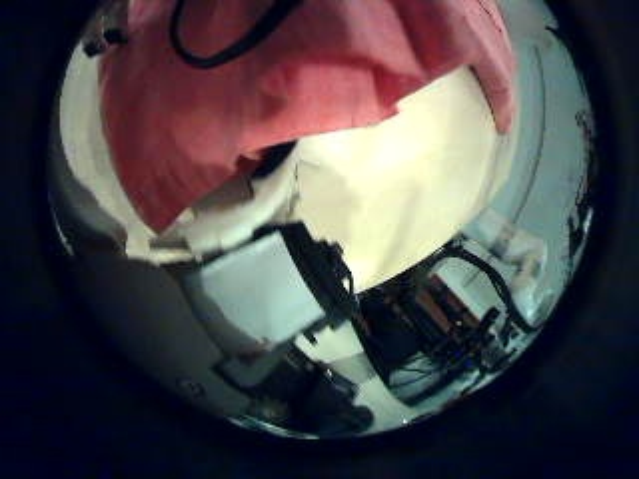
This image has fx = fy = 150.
the surface at x=300, y=210 to the surface at x=410, y=96 dist (cm): 9.5
the surface at x=300, y=210 distance to camera (cm): 8.3
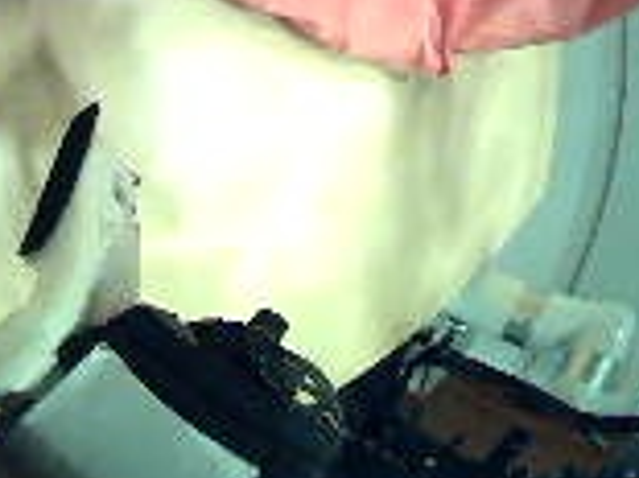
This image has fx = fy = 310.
the surface at x=274, y=278 to the surface at x=484, y=179 dist (cm): 29.4
the surface at x=463, y=175 distance to camera (cm): 33.4
